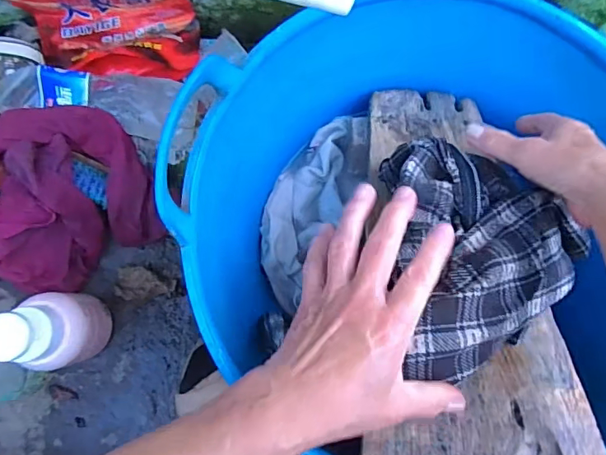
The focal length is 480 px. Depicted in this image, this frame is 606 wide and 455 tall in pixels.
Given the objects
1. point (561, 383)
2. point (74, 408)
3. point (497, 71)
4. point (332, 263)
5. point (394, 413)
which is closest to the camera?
point (394, 413)

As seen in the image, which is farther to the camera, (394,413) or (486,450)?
(486,450)

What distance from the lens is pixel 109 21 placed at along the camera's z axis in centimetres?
55.6

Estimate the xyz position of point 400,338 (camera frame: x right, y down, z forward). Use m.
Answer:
(0.056, 0.063, 0.278)

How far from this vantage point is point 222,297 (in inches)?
15.00

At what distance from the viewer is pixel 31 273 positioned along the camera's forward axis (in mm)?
494

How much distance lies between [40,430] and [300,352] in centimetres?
37.2

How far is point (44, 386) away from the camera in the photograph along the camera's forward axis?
49.6cm

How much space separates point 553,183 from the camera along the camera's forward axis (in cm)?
33.4

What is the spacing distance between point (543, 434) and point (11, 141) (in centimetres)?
50.7

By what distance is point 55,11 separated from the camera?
1.839 feet

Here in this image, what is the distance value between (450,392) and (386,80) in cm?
31.4

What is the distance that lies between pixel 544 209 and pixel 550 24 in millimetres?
158

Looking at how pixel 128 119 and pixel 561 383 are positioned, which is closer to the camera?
pixel 561 383

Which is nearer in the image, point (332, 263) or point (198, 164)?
point (332, 263)

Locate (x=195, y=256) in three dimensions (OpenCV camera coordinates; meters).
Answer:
(-0.078, 0.020, 0.351)

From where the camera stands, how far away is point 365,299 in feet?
0.92

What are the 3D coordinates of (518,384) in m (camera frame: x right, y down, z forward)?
(0.152, 0.110, 0.347)

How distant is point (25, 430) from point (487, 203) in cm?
49.3

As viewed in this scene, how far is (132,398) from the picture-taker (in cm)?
50.7

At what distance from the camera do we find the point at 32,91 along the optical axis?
0.47 meters

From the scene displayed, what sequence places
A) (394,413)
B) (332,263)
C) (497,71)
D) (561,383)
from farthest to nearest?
(497,71) > (561,383) > (332,263) > (394,413)

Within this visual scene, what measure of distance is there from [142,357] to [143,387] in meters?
0.03
